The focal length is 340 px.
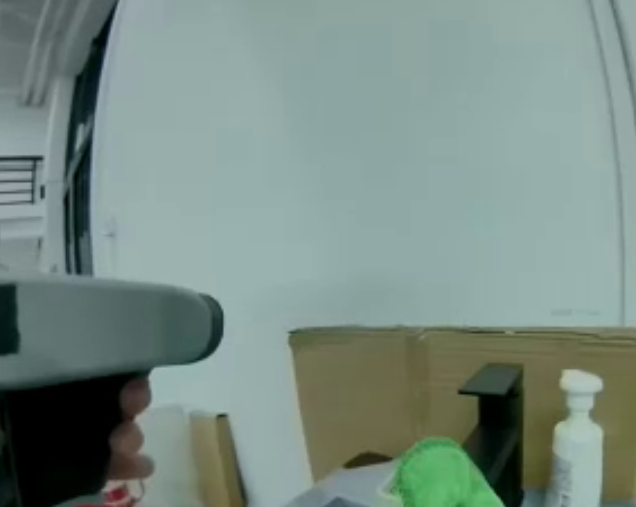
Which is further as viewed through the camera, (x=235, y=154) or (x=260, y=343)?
(x=235, y=154)

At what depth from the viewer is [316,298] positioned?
64.2 cm

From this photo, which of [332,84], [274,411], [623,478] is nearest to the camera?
[623,478]

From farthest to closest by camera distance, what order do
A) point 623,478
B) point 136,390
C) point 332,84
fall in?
point 332,84, point 623,478, point 136,390

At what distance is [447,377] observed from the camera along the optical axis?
41.4 cm

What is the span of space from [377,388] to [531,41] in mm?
564

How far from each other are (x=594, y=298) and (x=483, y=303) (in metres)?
0.147

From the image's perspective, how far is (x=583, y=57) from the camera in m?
0.346

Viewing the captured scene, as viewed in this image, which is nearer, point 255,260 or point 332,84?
point 332,84

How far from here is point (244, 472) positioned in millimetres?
856

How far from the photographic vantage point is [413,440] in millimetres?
448

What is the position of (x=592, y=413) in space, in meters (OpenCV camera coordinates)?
(0.301, 0.168, 0.265)

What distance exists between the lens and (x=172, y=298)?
0.376 feet

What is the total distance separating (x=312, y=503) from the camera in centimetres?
36.4

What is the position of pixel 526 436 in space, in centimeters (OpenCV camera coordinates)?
(24.6, 21.7, 31.5)

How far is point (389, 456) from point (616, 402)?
34.6 cm

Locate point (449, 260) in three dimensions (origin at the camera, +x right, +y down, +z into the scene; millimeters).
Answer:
(182, 4, 458)

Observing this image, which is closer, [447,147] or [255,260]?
[447,147]

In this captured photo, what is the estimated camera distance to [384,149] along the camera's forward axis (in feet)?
1.817

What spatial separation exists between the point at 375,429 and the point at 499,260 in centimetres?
33.8

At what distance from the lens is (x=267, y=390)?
2.475ft

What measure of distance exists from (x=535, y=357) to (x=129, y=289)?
1.295 feet

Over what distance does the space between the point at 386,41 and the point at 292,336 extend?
0.556m
